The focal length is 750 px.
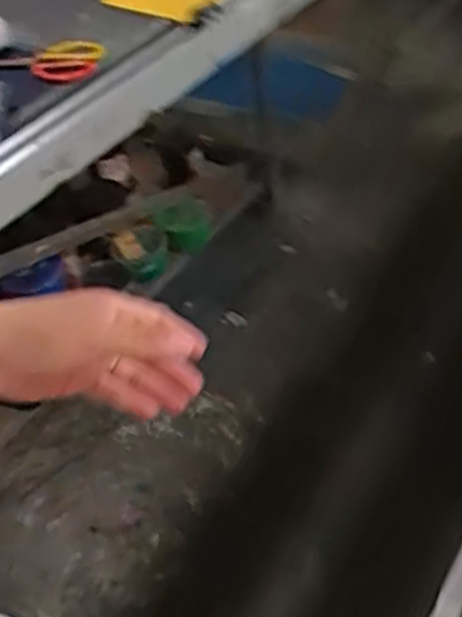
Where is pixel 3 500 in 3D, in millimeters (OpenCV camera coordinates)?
(-466, 390, 1635)

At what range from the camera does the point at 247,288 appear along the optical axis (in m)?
2.061

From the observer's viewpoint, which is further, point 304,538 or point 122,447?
point 122,447

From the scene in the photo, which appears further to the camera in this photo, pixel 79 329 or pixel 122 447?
pixel 122 447

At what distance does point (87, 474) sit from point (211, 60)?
3.220 ft

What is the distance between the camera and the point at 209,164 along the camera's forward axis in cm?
219.6

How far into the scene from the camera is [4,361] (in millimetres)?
497

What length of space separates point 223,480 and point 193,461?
82mm

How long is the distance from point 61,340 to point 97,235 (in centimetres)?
139.8

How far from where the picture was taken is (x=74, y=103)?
114.2 cm

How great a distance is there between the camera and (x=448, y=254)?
201.6 cm

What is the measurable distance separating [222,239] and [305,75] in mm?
503

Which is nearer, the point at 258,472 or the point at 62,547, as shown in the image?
the point at 62,547

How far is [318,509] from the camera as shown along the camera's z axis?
5.574ft

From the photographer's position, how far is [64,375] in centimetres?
51.0

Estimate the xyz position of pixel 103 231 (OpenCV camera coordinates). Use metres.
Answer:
(-0.313, -0.191, 1.875)

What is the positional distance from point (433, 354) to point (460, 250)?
30.3cm

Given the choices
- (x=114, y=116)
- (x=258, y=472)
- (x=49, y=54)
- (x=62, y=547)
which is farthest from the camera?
(x=258, y=472)

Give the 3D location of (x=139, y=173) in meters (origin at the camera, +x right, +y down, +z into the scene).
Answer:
(-0.260, -0.384, 2.138)

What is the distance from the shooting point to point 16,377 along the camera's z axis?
0.501m

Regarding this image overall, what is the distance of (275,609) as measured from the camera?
1496 millimetres

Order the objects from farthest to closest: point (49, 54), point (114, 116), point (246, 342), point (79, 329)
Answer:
point (246, 342)
point (49, 54)
point (114, 116)
point (79, 329)

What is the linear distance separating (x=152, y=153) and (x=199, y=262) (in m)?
0.365
